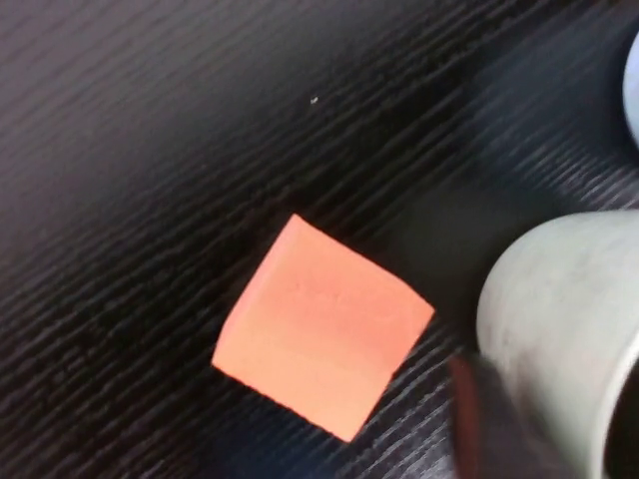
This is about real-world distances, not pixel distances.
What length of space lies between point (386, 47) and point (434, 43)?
0.048 feet

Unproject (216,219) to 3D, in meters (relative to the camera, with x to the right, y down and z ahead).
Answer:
(-0.032, -0.008, 0.181)

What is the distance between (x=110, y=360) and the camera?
18.1 centimetres

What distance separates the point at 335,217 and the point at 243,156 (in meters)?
0.03

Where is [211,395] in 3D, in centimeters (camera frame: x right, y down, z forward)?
(-3.3, 4.5, 18.4)

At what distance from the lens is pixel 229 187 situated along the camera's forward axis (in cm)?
18.1

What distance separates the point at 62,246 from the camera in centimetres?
17.9

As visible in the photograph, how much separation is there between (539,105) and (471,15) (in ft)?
0.11

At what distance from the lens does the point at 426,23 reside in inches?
7.22

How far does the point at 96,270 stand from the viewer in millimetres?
179

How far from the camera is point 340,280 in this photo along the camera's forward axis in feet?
0.44

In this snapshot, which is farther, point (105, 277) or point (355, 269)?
point (105, 277)

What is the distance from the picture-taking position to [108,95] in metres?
0.18

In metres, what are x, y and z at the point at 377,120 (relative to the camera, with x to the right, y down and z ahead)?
(0.017, -0.038, 0.183)

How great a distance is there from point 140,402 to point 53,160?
7.6 centimetres

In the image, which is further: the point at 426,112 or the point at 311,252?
the point at 426,112

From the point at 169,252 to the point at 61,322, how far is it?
0.04m

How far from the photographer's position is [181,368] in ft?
0.60

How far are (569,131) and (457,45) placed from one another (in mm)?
43

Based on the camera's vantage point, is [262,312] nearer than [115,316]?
Yes

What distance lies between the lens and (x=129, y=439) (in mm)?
182
